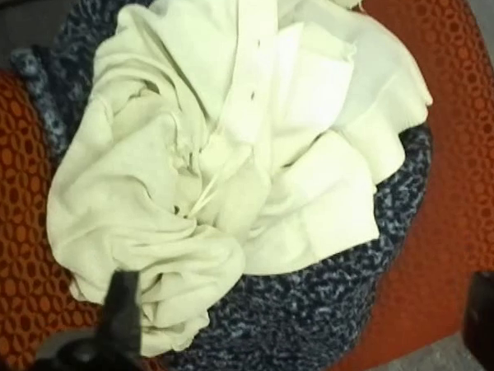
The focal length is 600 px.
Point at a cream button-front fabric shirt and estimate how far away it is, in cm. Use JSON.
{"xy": [259, 94], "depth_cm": 48.0}
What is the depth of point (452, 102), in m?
0.64
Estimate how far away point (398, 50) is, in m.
0.58
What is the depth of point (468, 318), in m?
0.16
